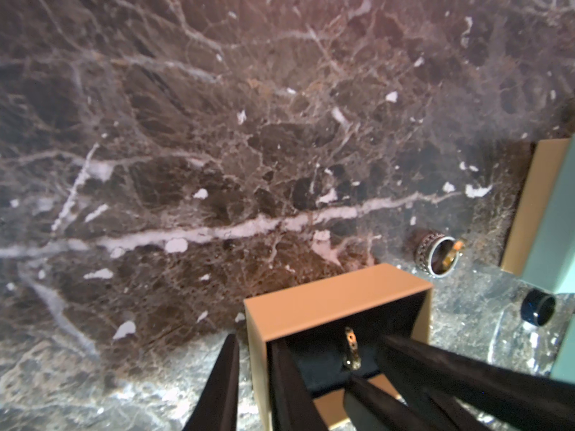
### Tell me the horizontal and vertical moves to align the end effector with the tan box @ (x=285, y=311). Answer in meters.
Right by 0.013 m, then up by 0.013 m.

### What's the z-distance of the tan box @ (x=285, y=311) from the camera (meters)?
~0.093 m.

